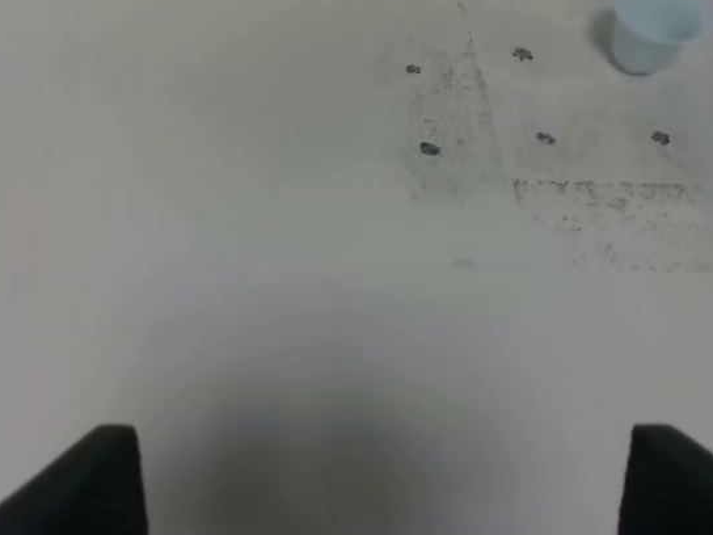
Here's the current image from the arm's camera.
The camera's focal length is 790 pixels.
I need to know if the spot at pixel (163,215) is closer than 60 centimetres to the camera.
Yes.
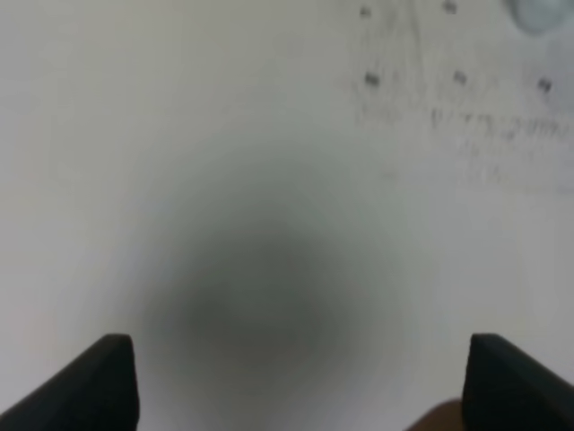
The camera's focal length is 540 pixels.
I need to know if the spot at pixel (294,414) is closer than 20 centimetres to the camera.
No.
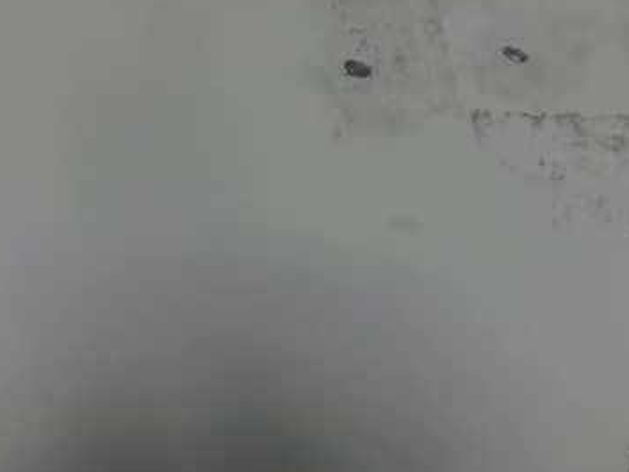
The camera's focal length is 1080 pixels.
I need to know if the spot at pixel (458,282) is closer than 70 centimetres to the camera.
Yes.
